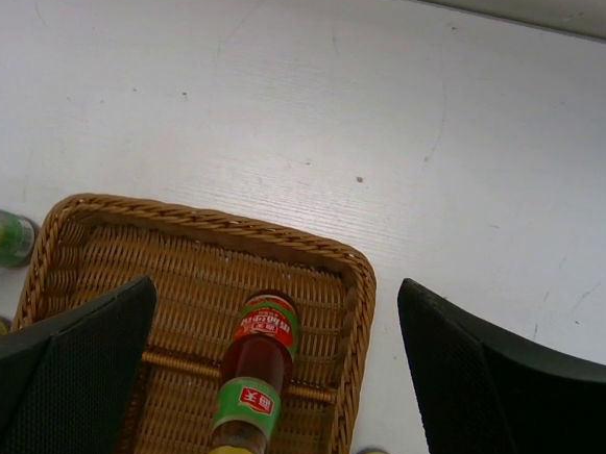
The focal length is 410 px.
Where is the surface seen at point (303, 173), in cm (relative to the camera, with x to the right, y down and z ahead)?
(0.0, -5.5, 42.4)

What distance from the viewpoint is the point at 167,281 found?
39.3cm

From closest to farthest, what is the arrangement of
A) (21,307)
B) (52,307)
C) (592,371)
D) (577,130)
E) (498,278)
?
(592,371), (21,307), (52,307), (498,278), (577,130)

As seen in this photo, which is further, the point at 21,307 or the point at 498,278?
the point at 498,278

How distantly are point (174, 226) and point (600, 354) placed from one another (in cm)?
42.3

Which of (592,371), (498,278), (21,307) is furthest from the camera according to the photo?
(498,278)

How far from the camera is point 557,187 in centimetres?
42.7

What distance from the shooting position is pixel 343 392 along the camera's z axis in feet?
1.074

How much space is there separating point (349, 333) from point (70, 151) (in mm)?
339

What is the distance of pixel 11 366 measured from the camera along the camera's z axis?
72 millimetres

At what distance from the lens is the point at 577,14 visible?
477mm

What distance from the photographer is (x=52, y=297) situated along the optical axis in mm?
357

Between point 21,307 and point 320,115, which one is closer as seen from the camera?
point 21,307

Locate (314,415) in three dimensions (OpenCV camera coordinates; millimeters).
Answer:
(11, 176, 373)

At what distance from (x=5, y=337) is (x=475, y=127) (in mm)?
449

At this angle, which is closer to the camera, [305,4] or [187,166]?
[187,166]

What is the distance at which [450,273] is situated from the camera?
0.407m

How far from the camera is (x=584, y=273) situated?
411 millimetres

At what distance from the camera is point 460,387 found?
0.093 meters

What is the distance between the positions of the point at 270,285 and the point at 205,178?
0.129 meters

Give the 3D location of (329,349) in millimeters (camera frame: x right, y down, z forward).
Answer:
(25, 117, 387)

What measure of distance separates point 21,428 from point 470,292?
39.7 centimetres

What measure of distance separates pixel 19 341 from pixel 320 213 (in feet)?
1.123
